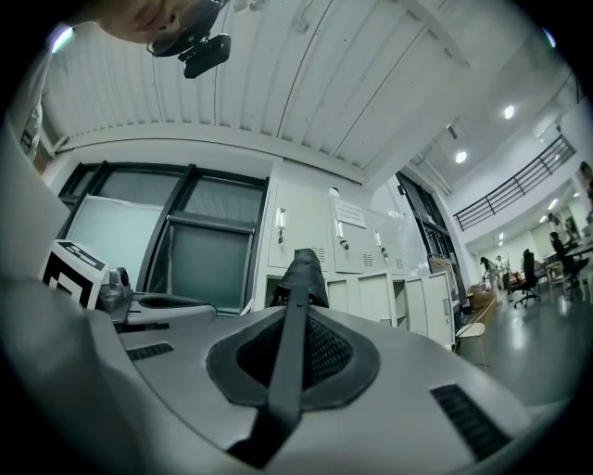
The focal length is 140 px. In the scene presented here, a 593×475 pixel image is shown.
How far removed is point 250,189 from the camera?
1.643m

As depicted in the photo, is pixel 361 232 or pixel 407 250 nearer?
pixel 361 232

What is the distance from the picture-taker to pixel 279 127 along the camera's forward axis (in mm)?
1295

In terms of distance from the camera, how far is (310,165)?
5.223ft

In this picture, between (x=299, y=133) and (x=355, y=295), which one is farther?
(x=299, y=133)

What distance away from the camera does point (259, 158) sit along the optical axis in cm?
134.5

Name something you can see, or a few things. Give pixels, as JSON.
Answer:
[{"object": "umbrella", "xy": [305, 269]}]

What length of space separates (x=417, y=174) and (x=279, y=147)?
4801mm

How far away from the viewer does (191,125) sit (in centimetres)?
110.0

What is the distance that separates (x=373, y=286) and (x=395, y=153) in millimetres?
1639

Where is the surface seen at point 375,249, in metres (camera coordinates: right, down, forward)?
(0.437, 0.070, 0.720)

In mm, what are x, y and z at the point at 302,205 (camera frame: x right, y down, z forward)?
(24, -152, 671)

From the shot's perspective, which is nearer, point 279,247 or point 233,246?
point 279,247

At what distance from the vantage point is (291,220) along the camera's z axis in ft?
2.019

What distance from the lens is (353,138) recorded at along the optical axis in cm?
136.5

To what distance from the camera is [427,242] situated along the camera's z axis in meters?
2.411

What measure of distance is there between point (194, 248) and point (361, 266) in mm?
1364

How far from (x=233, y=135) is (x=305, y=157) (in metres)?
0.840
